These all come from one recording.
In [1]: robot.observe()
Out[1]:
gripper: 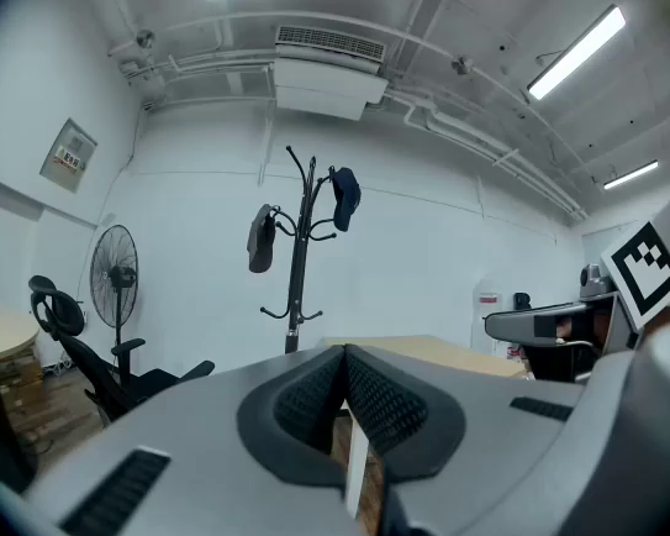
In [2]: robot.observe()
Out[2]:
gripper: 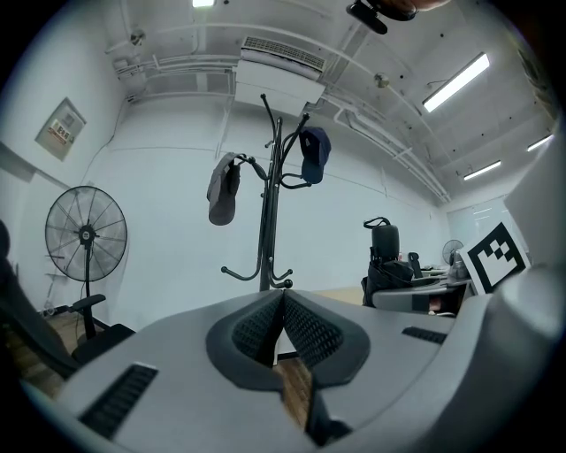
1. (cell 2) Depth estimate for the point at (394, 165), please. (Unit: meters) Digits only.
2.44
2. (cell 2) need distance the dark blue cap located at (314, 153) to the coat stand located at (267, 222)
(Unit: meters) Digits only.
0.39
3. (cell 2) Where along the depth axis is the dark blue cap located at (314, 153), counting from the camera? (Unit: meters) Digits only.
0.56
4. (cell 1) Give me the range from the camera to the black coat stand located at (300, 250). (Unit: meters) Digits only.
0.76
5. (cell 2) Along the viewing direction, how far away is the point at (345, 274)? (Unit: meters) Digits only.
1.49
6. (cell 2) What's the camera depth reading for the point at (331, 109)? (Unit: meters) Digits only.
1.76
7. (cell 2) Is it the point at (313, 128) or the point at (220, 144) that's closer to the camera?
point at (313, 128)
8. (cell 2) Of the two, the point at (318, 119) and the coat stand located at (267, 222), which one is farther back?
point at (318, 119)
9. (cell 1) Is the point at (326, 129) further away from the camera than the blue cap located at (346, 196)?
Yes
